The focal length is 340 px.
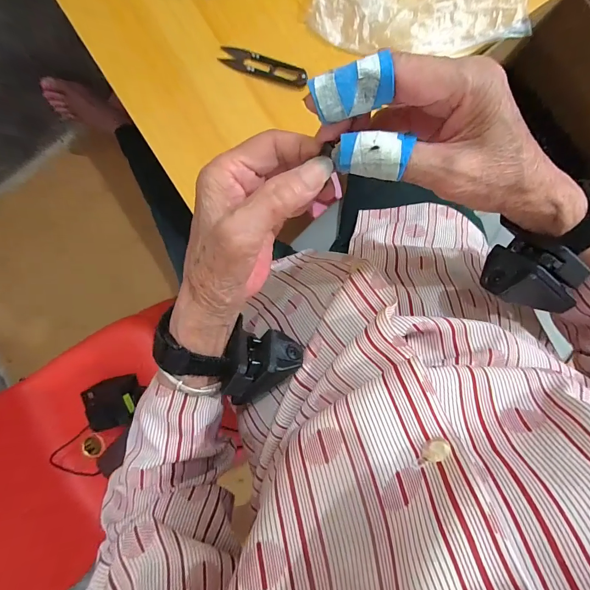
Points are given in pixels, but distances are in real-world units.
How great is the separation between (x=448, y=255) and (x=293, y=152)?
18.8cm

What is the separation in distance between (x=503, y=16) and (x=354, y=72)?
31.3 centimetres

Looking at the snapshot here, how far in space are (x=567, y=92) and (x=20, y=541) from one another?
1292 millimetres

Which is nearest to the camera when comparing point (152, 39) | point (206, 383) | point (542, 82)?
point (206, 383)

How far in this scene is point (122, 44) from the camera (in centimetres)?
38.6

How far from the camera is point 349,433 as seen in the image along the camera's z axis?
0.195 meters

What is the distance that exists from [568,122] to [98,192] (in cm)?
123.2

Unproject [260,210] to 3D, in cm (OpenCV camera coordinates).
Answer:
(-1.7, -4.4, 17.8)

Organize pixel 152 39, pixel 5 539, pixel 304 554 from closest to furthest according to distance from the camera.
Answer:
pixel 304 554, pixel 152 39, pixel 5 539

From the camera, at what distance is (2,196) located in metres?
0.918

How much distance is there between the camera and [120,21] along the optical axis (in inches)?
15.17

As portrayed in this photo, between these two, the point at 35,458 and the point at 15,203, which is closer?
the point at 35,458

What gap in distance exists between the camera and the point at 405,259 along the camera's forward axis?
305 millimetres

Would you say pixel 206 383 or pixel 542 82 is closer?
pixel 206 383

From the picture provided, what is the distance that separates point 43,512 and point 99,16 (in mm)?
713

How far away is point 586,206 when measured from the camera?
18.6 cm

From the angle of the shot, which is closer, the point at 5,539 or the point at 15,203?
the point at 5,539

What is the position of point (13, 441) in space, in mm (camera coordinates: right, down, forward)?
(-438, 228, 577)

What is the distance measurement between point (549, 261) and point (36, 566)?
0.789 metres

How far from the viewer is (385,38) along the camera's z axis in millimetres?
342

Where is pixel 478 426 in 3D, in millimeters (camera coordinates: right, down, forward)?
(101, 72, 186)

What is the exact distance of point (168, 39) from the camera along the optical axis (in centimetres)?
38.1

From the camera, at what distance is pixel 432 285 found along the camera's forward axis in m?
0.277
